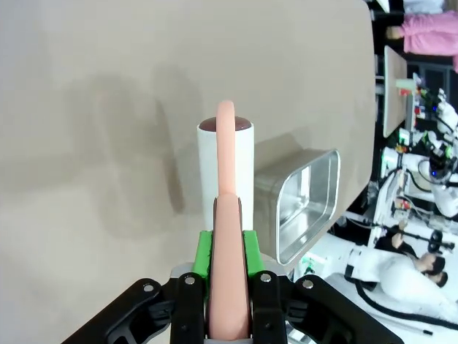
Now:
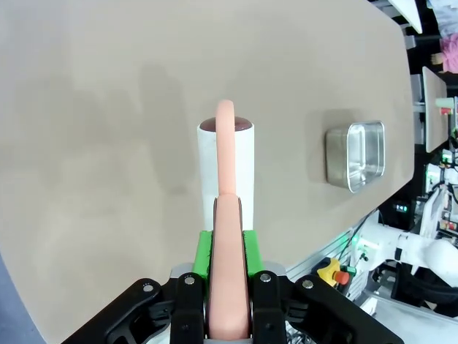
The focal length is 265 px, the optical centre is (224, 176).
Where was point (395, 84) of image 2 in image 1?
[357, 77]
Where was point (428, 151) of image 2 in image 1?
[385, 135]
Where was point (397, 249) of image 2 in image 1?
[348, 266]
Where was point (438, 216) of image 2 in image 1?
[393, 196]
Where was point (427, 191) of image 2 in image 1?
[383, 176]
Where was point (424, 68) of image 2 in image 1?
[386, 48]
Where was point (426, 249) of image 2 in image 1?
[383, 266]
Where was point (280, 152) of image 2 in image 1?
[164, 237]
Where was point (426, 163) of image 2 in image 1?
[383, 147]
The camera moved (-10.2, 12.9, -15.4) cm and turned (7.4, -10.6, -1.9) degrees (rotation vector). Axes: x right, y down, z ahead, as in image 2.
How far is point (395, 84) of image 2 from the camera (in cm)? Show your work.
Match in image 1: (357, 77)
Lens distortion: too large to triangulate
Depth by eye ~ 68.3 cm
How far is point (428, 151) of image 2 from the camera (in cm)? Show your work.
Match in image 1: (385, 135)
Lens distortion: too large to triangulate
Depth by eye ~ 144.4 cm
